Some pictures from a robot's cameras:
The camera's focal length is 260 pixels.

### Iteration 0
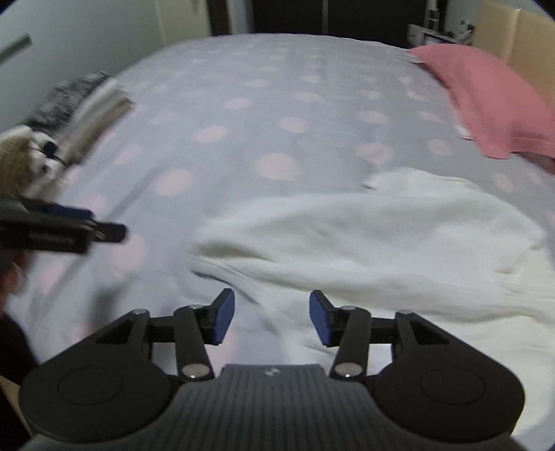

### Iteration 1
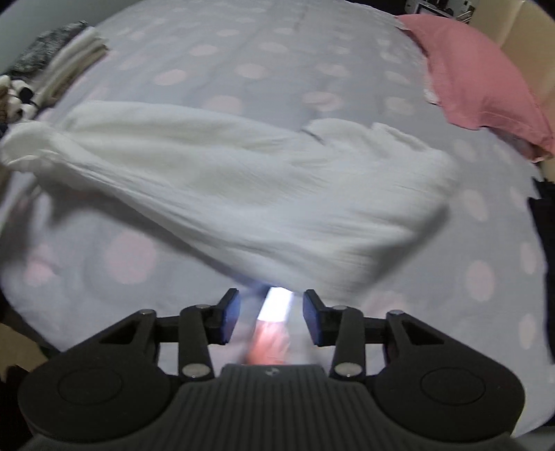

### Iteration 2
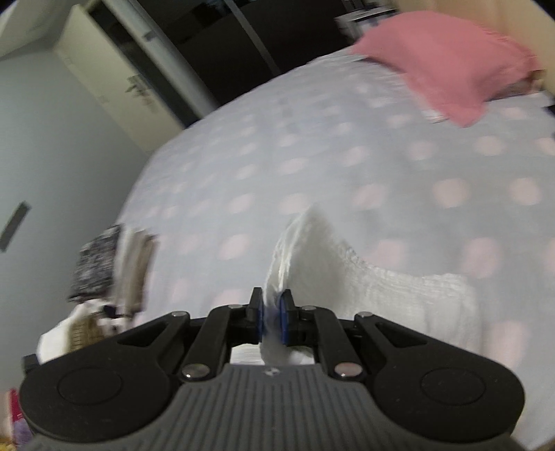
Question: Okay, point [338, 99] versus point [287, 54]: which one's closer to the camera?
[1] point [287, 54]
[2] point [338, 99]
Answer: [2] point [338, 99]

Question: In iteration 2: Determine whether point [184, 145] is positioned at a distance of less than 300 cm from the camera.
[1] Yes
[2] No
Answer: [1] Yes

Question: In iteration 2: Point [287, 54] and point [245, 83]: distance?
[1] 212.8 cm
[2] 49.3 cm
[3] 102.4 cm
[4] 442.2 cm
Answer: [2] 49.3 cm

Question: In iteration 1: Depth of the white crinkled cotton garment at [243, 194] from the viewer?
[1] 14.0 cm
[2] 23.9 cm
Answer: [2] 23.9 cm

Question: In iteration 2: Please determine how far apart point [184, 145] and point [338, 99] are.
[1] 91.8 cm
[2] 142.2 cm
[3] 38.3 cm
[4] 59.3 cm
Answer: [1] 91.8 cm

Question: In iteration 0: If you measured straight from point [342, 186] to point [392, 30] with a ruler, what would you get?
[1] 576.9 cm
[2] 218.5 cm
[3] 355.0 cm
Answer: [2] 218.5 cm

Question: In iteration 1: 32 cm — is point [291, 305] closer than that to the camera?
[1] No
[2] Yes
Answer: [2] Yes

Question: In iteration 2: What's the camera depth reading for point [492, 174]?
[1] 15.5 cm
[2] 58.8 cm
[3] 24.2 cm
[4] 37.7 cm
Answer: [4] 37.7 cm

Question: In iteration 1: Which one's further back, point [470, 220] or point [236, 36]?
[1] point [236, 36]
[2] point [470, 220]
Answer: [1] point [236, 36]

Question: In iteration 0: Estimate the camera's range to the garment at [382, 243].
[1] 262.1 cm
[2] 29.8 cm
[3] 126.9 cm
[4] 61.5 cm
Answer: [2] 29.8 cm

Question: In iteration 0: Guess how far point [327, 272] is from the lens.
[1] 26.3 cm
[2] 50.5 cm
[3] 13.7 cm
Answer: [1] 26.3 cm

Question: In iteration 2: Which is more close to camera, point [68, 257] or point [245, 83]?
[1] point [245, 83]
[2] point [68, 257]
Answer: [2] point [68, 257]

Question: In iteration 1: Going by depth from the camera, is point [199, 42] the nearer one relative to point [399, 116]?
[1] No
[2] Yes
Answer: [1] No

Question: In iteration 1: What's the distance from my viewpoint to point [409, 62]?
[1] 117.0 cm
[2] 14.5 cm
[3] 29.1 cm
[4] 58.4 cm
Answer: [4] 58.4 cm

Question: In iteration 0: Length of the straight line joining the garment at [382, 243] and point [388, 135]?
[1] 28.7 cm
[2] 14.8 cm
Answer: [1] 28.7 cm

